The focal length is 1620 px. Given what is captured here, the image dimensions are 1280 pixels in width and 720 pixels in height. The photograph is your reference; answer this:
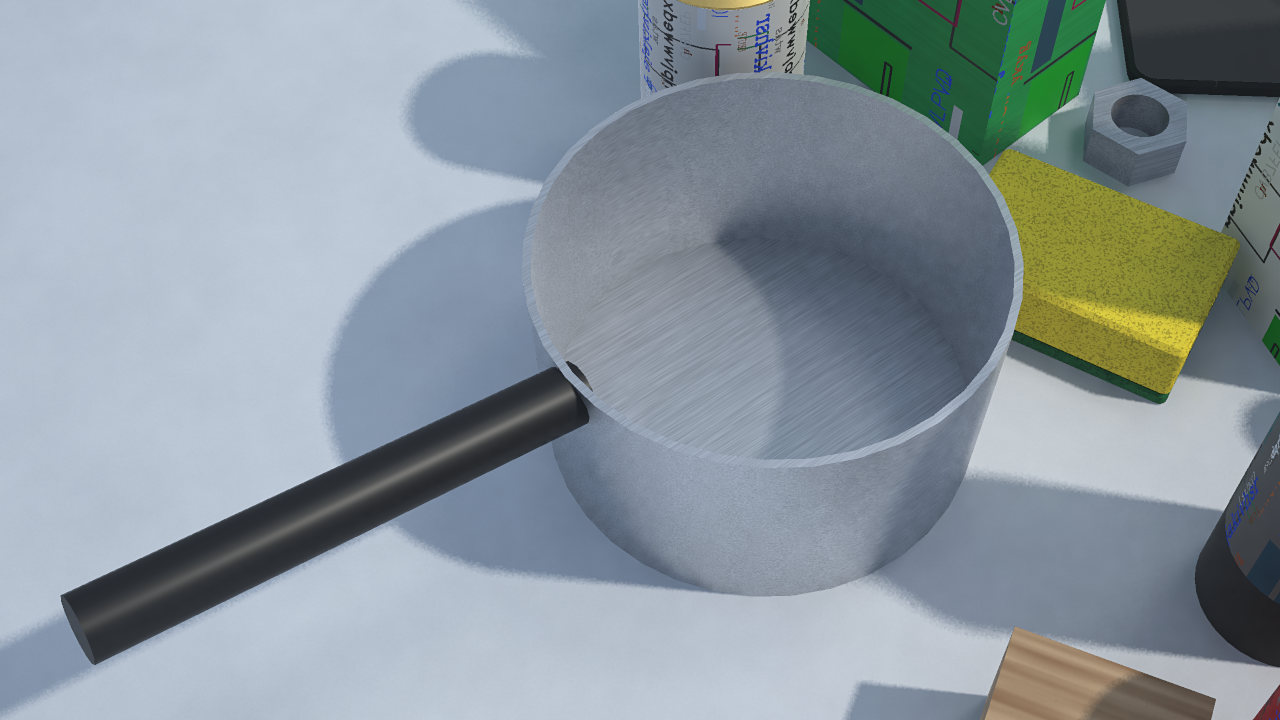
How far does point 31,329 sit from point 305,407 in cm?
12.3

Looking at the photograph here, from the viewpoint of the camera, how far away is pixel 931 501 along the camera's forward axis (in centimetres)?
57.0

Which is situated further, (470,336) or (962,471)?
(470,336)

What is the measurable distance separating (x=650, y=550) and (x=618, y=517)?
0.68 inches

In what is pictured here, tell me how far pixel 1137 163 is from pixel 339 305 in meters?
0.336

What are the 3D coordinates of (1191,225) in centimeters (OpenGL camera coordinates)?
(21.5, 5.2, -63.2)

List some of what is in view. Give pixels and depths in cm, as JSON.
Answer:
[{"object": "pot", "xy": [704, 332], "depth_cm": 64.6}]

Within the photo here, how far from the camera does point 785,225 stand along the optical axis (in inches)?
26.13

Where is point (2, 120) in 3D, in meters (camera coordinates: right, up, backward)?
(-0.284, 0.107, -0.724)

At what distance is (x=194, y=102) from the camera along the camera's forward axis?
2.388ft

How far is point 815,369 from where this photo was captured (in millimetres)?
634

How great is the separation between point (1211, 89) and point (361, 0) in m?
0.388

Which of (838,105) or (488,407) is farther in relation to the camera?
(838,105)

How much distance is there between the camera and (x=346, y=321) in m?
0.657

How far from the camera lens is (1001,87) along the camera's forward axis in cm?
65.7

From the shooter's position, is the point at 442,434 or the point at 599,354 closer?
the point at 442,434

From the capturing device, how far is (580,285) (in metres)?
0.633

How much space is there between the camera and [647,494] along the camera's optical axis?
1.785 ft
